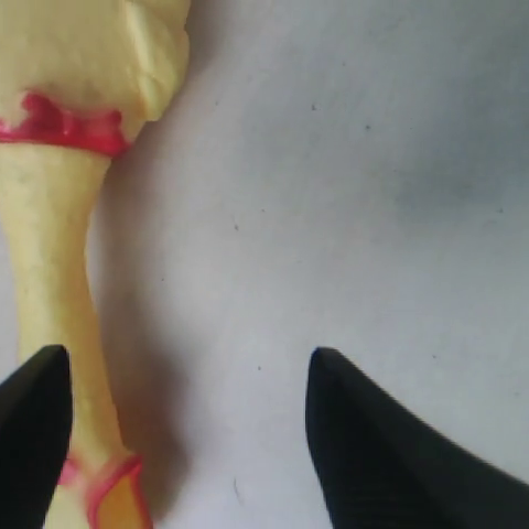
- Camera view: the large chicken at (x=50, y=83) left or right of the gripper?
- Left, as far as I can tell.
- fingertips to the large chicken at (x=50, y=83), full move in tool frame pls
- Move the gripper 37 millimetres to the left, 60 millimetres up and 48 millimetres forward.
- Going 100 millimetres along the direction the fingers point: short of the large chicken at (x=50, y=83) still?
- no
